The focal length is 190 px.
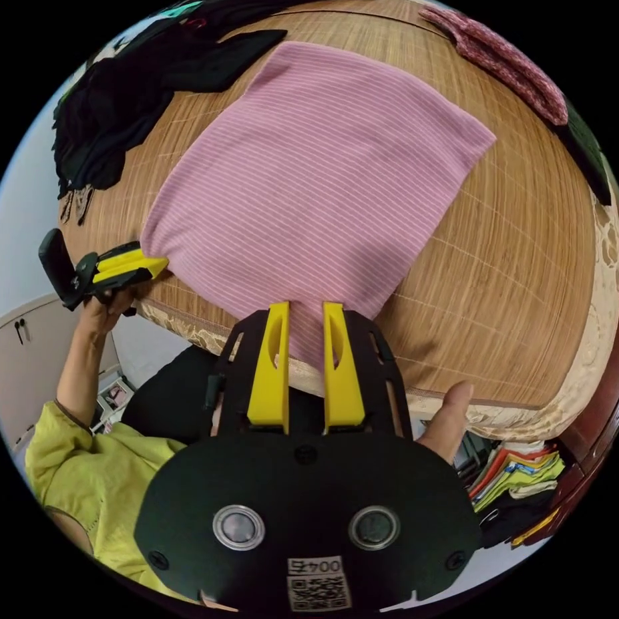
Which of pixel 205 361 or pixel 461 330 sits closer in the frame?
pixel 461 330

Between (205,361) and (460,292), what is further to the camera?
(205,361)

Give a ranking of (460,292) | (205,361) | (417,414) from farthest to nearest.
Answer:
(205,361) > (417,414) > (460,292)

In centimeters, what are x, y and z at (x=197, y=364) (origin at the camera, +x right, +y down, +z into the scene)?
(-25.7, 12.5, 37.3)

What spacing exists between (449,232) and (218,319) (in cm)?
39.4

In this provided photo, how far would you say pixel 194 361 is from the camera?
376 mm

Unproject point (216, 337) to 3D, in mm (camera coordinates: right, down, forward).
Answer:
(-176, 52, 323)

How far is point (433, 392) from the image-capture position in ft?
0.891

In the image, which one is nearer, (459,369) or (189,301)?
(459,369)

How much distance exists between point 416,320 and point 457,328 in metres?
0.078

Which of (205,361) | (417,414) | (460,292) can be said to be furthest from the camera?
(205,361)

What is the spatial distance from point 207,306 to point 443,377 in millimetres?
436

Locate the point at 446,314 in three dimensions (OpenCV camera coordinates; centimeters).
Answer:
(20.6, 0.6, 23.7)

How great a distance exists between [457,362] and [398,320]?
142 millimetres

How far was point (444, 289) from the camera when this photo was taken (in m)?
0.230

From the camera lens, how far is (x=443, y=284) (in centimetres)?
22.8

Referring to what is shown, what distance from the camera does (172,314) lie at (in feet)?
1.072

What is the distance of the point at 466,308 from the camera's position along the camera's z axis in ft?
0.752

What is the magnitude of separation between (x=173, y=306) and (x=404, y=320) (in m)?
0.419

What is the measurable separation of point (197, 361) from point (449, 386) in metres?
0.522

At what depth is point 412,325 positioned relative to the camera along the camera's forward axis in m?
0.250

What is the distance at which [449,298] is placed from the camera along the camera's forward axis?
0.231 metres

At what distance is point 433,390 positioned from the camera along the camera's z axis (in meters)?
0.271
